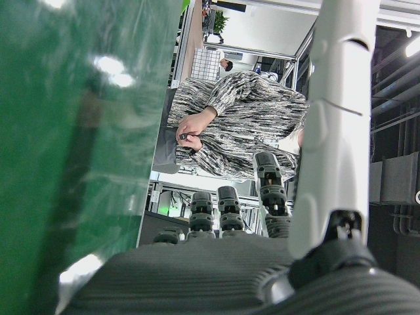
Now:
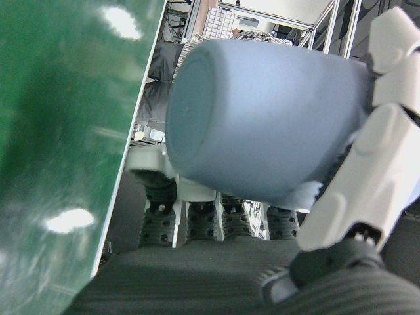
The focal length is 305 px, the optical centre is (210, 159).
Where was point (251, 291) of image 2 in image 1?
on the gripper
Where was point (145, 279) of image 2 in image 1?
on the gripper
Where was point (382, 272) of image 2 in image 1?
on the gripper
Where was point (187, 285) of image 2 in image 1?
on the gripper
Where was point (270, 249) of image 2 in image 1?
on the gripper
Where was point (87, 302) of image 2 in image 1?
on the gripper
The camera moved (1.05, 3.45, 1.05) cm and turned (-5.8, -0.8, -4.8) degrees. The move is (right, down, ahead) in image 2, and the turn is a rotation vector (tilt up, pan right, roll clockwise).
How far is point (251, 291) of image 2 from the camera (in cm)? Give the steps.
Match in image 1: it moves with the camera, so can't triangulate
Depth ≈ 10.3 cm
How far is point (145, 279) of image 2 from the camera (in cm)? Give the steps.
Match in image 1: it moves with the camera, so can't triangulate
Depth ≈ 11.2 cm
